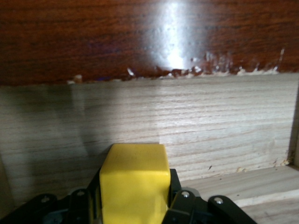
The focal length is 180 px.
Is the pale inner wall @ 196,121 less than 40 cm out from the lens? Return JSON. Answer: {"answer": true}
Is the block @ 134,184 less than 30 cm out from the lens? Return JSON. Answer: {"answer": true}
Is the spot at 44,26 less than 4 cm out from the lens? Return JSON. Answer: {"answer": false}
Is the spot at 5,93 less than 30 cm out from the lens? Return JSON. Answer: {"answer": true}
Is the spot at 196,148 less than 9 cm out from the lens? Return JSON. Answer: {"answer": false}
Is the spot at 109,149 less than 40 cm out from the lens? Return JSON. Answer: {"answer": true}
